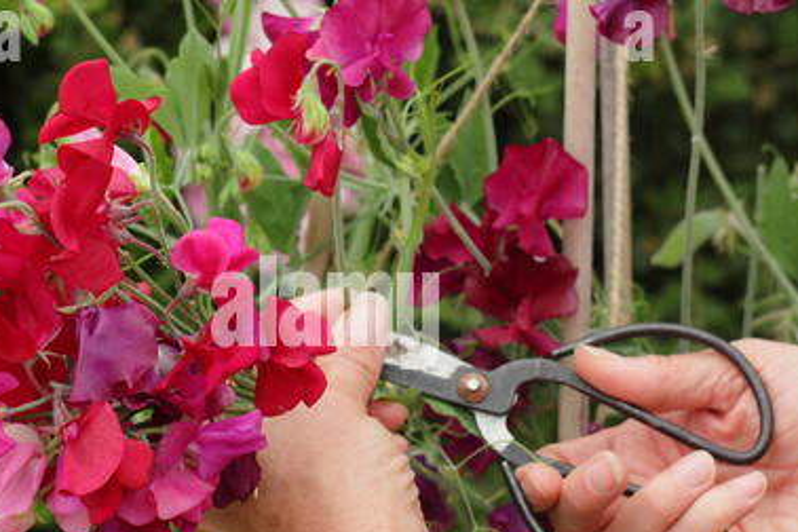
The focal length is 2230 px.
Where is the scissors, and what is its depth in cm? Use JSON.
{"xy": [514, 454], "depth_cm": 98.4}
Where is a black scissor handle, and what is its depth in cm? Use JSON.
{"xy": [636, 412], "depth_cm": 99.6}
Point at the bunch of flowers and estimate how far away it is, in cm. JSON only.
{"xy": [77, 336], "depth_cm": 83.2}
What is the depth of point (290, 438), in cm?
91.7
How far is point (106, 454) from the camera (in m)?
0.808
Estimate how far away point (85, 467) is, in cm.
81.1
